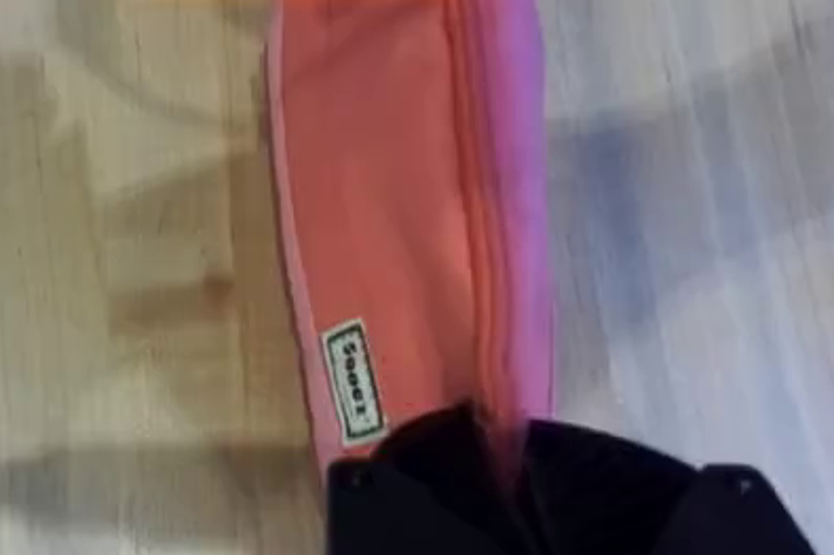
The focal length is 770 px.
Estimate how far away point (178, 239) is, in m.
0.28
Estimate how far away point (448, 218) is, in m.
0.21
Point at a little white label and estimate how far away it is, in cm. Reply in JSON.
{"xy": [345, 338], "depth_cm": 23.2}
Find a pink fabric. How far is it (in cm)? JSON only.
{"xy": [406, 74], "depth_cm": 21.3}
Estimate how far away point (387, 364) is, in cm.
22.3
